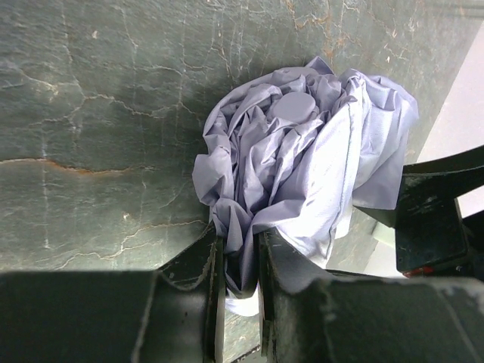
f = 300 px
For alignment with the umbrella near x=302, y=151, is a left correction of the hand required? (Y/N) N.
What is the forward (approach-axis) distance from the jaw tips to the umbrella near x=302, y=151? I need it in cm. About 1 centimetre.
